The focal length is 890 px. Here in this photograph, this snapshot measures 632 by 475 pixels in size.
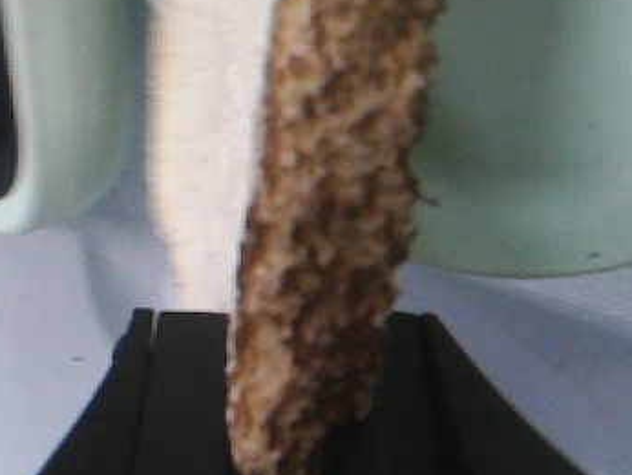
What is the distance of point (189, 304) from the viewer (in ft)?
0.434

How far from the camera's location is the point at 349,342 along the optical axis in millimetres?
88

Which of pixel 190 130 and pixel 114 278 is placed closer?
pixel 190 130

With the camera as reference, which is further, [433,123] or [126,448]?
[433,123]

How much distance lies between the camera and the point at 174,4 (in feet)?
0.413

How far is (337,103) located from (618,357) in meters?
0.129

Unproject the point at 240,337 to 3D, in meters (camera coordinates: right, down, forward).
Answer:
(-0.007, 0.009, 0.086)

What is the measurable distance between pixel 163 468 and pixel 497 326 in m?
0.130

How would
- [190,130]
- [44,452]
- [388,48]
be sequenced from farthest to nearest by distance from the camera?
1. [44,452]
2. [190,130]
3. [388,48]

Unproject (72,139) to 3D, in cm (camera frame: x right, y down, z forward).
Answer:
(-6.2, -2.5, 22.5)

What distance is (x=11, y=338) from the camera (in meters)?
0.384

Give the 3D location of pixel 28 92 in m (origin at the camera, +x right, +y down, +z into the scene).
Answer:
(-0.069, -0.035, 0.212)

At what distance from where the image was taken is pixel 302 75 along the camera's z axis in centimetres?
7.5

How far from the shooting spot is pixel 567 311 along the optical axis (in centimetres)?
19.1

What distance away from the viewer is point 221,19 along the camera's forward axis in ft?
0.388

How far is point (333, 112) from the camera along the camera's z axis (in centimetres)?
7.7

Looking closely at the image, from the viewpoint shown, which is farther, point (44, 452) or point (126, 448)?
point (44, 452)

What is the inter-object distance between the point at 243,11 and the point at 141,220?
18.6 cm

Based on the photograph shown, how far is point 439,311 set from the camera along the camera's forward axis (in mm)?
214

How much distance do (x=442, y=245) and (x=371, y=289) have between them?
10.1 cm

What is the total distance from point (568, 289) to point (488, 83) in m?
0.046

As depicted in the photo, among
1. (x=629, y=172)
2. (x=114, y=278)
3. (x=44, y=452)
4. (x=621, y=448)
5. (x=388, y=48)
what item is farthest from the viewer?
(x=44, y=452)
